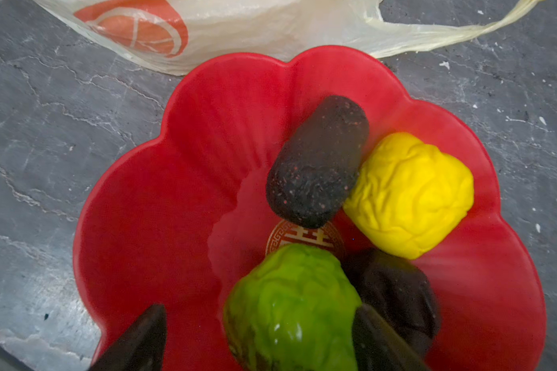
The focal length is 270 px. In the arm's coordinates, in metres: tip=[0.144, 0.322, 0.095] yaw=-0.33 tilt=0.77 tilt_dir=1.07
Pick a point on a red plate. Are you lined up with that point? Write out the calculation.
Red plate: pixel (151, 214)
Going straight down, the gripper lands at: (250, 304)
Error right in the image ≈ -0.052 m
Error up in the image ≈ 0.039 m
Image right, in the arm's axes = (cos(yaw), sin(yaw)) = (cos(-0.33), sin(-0.33)) = (0.946, -0.324)
Image up, in the arm's axes = (-sin(yaw), cos(yaw)) = (0.324, 0.946)
Move = error right · image right + error up · image up = -0.052 · (0.946, -0.324) + 0.039 · (0.324, 0.946) = (-0.037, 0.054) m
New position = tip + move = (0.144, 0.322) + (-0.037, 0.054) = (0.107, 0.376) m
Distance to move = √((-0.037)² + 0.054²) = 0.065 m
Lined up (within 0.02 m)? 0.065 ≥ 0.02, so no
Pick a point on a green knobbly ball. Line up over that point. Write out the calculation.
Green knobbly ball: pixel (292, 322)
Going straight down, the gripper lands at: (250, 304)
Error right in the image ≈ 0.016 m
Error up in the image ≈ -0.005 m
Image right, in the arm's axes = (cos(yaw), sin(yaw)) = (cos(-0.33), sin(-0.33)) = (0.946, -0.324)
Image up, in the arm's axes = (-sin(yaw), cos(yaw)) = (0.324, 0.946)
Move = error right · image right + error up · image up = 0.016 · (0.946, -0.324) + (-0.005) · (0.324, 0.946) = (0.014, -0.010) m
New position = tip + move = (0.144, 0.322) + (0.014, -0.010) = (0.158, 0.312) m
Distance to move = √(0.014² + (-0.010)²) = 0.017 m
Lined up before moving (within 0.02 m)? 0.017 < 0.02, so yes
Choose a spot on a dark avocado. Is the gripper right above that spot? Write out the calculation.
Dark avocado: pixel (318, 160)
Going straight down, the gripper lands at: (250, 304)
Error right in the image ≈ 0.042 m
Error up in the image ≈ 0.067 m
Image right, in the arm's axes = (cos(yaw), sin(yaw)) = (cos(-0.33), sin(-0.33)) = (0.946, -0.324)
Image up, in the arm's axes = (-sin(yaw), cos(yaw)) = (0.324, 0.946)
Move = error right · image right + error up · image up = 0.042 · (0.946, -0.324) + 0.067 · (0.324, 0.946) = (0.061, 0.050) m
New position = tip + move = (0.144, 0.322) + (0.061, 0.050) = (0.205, 0.372) m
Distance to move = √(0.061² + 0.050²) = 0.079 m
Lined up (within 0.02 m)? 0.079 ≥ 0.02, so no
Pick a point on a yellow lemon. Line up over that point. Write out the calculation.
Yellow lemon: pixel (408, 194)
Going straight down, the gripper lands at: (250, 304)
Error right in the image ≈ 0.086 m
Error up in the image ≈ 0.048 m
Image right, in the arm's axes = (cos(yaw), sin(yaw)) = (cos(-0.33), sin(-0.33)) = (0.946, -0.324)
Image up, in the arm's axes = (-sin(yaw), cos(yaw)) = (0.324, 0.946)
Move = error right · image right + error up · image up = 0.086 · (0.946, -0.324) + 0.048 · (0.324, 0.946) = (0.097, 0.018) m
New position = tip + move = (0.144, 0.322) + (0.097, 0.018) = (0.241, 0.340) m
Distance to move = √(0.097² + 0.018²) = 0.099 m
Lined up before moving (within 0.02 m)? 0.099 ≥ 0.02, so no
